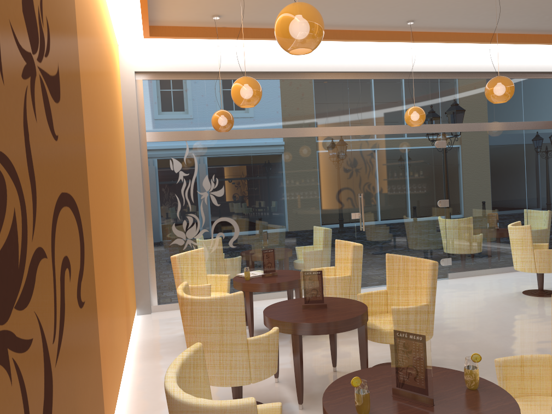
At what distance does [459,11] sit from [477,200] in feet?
10.7

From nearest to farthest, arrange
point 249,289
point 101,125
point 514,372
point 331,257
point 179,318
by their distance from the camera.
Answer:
1. point 514,372
2. point 101,125
3. point 249,289
4. point 179,318
5. point 331,257

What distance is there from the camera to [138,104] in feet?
23.0

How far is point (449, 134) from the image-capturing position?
8.22 metres

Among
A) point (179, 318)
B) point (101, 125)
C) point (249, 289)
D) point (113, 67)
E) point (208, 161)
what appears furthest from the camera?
point (208, 161)

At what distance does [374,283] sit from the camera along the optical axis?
313 inches

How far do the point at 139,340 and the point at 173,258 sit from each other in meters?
1.12

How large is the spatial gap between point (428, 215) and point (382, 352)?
3851 mm

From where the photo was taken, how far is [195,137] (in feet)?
23.7

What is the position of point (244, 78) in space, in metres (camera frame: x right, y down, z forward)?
(-0.29, -1.20, 4.53)

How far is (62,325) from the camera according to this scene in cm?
203

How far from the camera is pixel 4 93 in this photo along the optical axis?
1.44 metres

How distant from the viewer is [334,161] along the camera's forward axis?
7753mm

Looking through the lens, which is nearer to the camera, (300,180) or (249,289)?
(249,289)

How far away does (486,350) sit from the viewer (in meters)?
4.74

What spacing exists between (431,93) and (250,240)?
3.91m

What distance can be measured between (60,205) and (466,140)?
754 cm

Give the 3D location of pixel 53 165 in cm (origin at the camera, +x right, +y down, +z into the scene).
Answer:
(-94, -18, 206)

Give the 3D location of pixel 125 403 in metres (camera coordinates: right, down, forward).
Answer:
(-1.25, 1.63, 4.02)

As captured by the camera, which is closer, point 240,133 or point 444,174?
point 240,133

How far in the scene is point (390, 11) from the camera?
6539 mm

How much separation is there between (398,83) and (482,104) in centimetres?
162
